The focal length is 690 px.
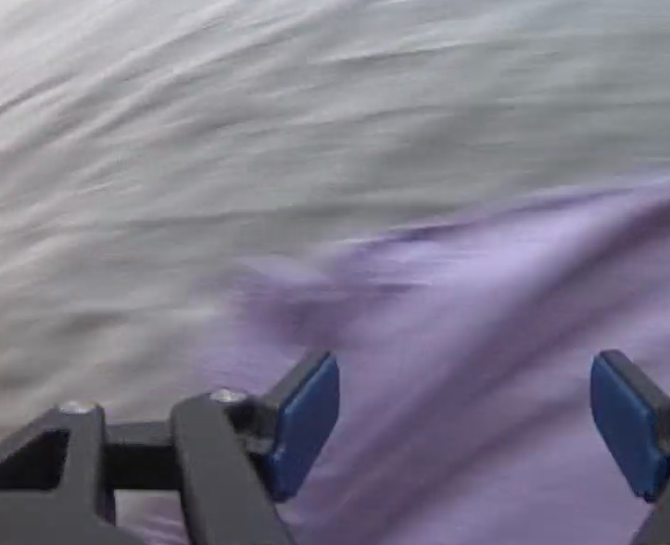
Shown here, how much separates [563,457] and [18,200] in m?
0.266

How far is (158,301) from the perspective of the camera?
0.252 metres

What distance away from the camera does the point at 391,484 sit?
0.620 ft

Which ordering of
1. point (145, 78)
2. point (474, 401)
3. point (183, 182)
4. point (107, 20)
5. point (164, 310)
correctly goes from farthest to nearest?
point (107, 20) > point (145, 78) > point (183, 182) > point (164, 310) > point (474, 401)

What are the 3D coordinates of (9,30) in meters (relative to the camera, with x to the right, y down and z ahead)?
(-0.251, -0.170, 0.457)

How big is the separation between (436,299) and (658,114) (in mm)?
136

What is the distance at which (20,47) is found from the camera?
427 millimetres

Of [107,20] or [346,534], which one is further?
[107,20]

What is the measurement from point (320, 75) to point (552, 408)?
0.679ft

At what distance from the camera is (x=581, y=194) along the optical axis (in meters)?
0.248

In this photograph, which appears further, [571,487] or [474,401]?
[474,401]

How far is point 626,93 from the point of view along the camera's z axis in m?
0.283

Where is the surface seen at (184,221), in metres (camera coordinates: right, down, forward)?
(-0.062, -0.020, 0.279)

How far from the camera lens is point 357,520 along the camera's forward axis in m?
0.183

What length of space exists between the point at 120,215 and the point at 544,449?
0.648 feet

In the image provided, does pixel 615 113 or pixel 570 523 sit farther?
pixel 615 113

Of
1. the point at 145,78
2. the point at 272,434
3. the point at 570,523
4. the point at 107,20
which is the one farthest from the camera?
the point at 107,20

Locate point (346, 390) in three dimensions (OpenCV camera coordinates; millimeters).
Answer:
(3, 36, 212)

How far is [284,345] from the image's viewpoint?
0.748 ft

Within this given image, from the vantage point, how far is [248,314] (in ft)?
0.786

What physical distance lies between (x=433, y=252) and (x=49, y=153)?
0.211 m

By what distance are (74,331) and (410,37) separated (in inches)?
8.61

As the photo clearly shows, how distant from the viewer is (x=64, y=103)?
0.363m
